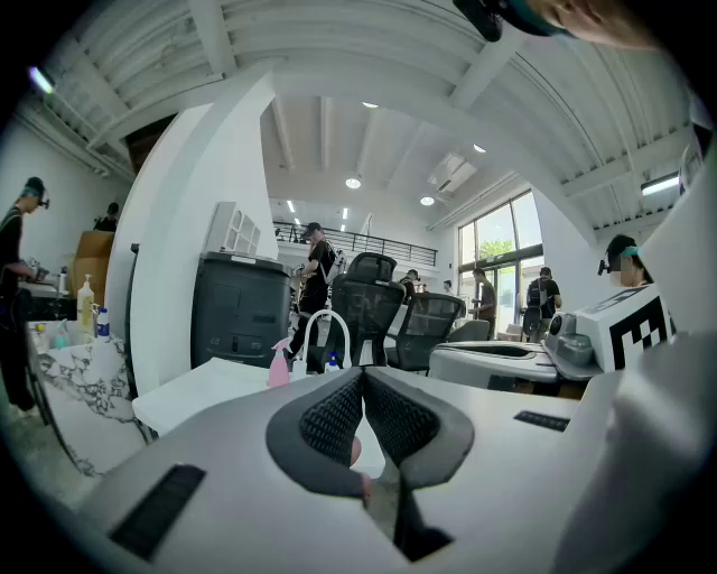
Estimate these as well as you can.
Operator: I'm trying to figure out how much farther back pixel (342, 141) is than pixel (255, 271). Any idea? Report lengths in m. Round it.
Robot: 3.5m.
Operator: Pixel (219, 227) and pixel (400, 256): which one is nearer to the camera?
Robot: Pixel (219, 227).
Operator: What distance is pixel (379, 203) from the camera at? Report lengths in m. Round it.
Robot: 6.5m.
Operator: Measure the straight-line distance from pixel (400, 256) to pixel (255, 271). Report lengths in m. Round it.
Robot: 6.4m.
Operator: Can you estimate how far pixel (379, 203) is from pixel (219, 227)? Report lengths in m. Round it.
Robot: 6.1m.
